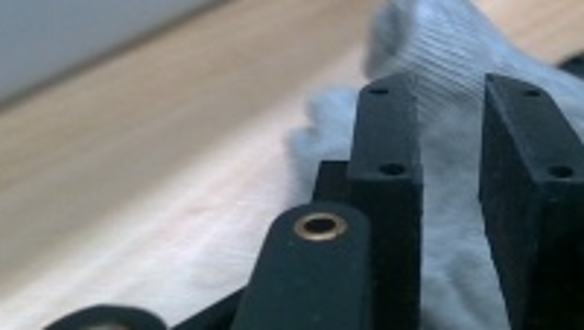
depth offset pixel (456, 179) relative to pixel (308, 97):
-60 millimeters
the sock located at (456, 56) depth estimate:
111 millimeters
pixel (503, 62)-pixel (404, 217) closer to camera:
pixel (404, 217)
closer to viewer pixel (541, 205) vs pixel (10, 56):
pixel (541, 205)
